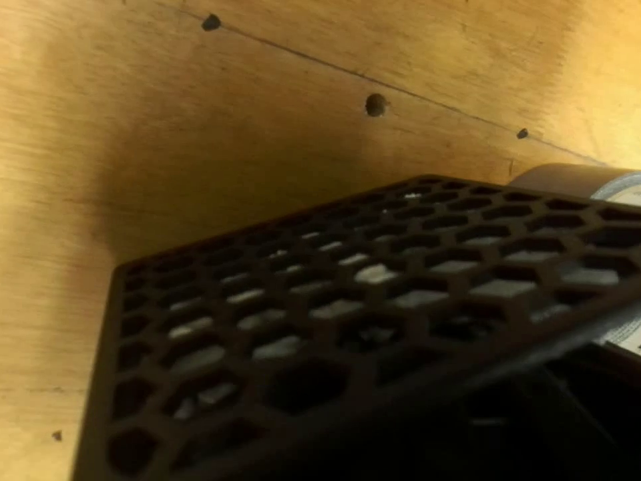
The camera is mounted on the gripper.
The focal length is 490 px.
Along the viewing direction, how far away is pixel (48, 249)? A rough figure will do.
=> I'd say 0.17 m.
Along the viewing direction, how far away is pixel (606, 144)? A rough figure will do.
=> I'd say 0.24 m.
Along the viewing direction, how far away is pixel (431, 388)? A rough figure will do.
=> I'd say 0.07 m.
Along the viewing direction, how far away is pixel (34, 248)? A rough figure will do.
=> I'd say 0.17 m.
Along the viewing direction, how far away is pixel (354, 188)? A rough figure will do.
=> I'd say 0.21 m.
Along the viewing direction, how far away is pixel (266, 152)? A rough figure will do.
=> I'd say 0.19 m.
